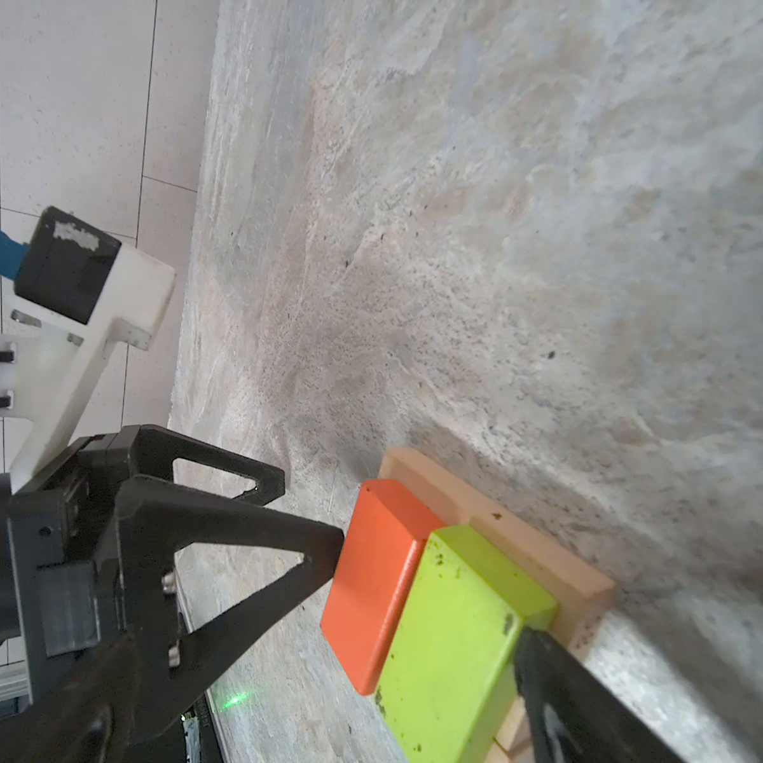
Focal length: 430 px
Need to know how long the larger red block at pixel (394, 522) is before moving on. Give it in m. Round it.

0.06 m

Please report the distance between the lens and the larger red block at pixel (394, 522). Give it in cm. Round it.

13 cm

